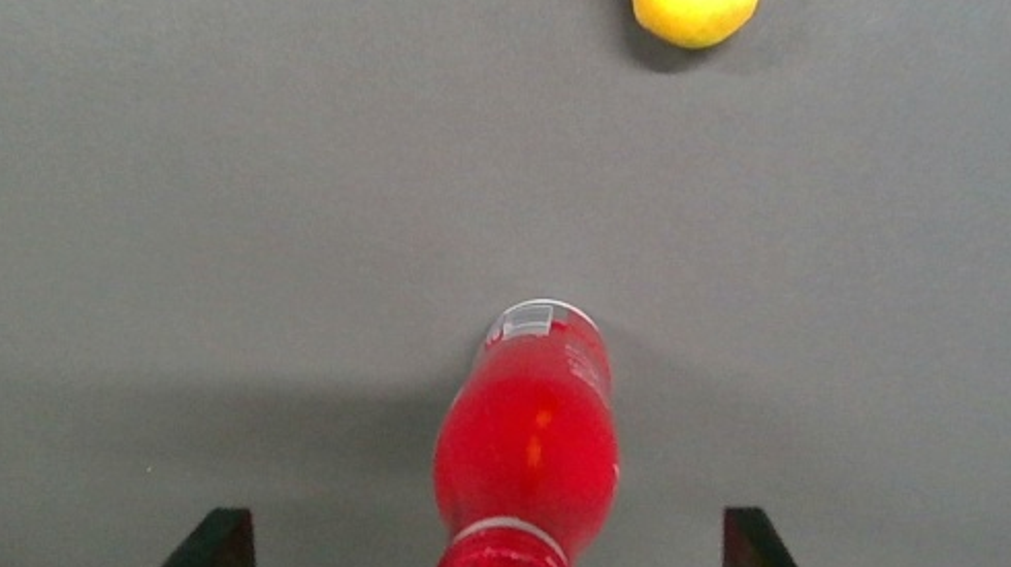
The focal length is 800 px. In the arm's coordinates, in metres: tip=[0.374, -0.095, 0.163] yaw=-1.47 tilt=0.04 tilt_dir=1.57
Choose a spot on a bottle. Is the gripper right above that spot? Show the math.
Bottle: at (527, 444)
Going straight down, the gripper lands at: (480, 523)
Error right in the picture ≈ 0.007 m
Error up in the picture ≈ 0.002 m
Picture right, in the arm's axes = (cos(yaw), sin(yaw)) = (cos(-1.47), sin(-1.47)) = (0.101, -0.995)
Picture up, in the arm's axes = (-sin(yaw), cos(yaw)) = (0.995, 0.101)
Move = error right · picture right + error up · picture up = 0.007 · (0.101, -0.995) + 0.002 · (0.995, 0.101) = (0.003, -0.007) m
New position = tip + move = (0.374, -0.095) + (0.003, -0.007) = (0.377, -0.102) m
Length of the move = √(0.003² + (-0.007)²) = 0.008 m
Lined up (within 0.02 m)? 0.008 < 0.02, so yes
